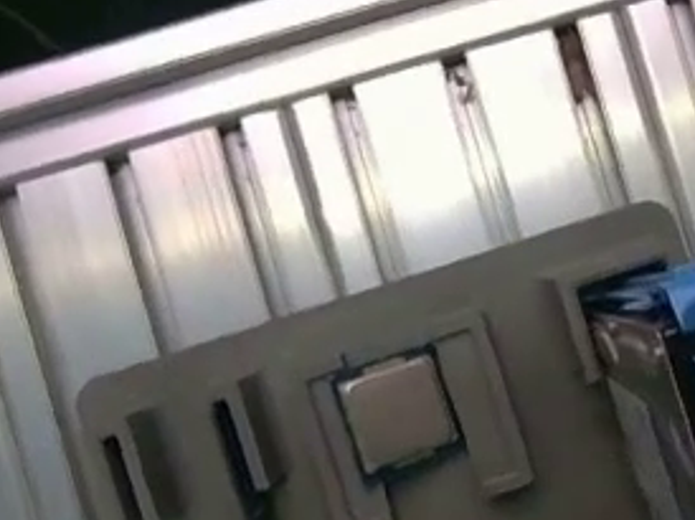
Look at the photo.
Estimate how far the processor chip located at (402, 409) lies from pixel (138, 305) in the physical scene. (Unit: m) Reply in plain English.
In the real scene, pixel (138, 305) and the processor chip located at (402, 409) are separated by 0.099 meters, point to point.
Camera-to-processor chip located at (402, 409) range? (Unit: m) Reply in plain English.
Along the camera's viewing axis, the processor chip located at (402, 409) is 0.325 meters out.
Report the depth value at pixel (150, 358). (Unit: m) Reply in plain English.
From where the picture was taken, pixel (150, 358) is about 0.355 meters away.
How much distance separates the camera from pixel (138, 305)? (Unit: m) Reply in plain English.
By my estimate, pixel (138, 305) is 0.357 meters from the camera.
How far do you reckon pixel (490, 67) is from pixel (150, 358)? (Unit: m) Reply in plain English.
Between pixel (490, 67) and pixel (150, 358), the distance is 0.152 meters.
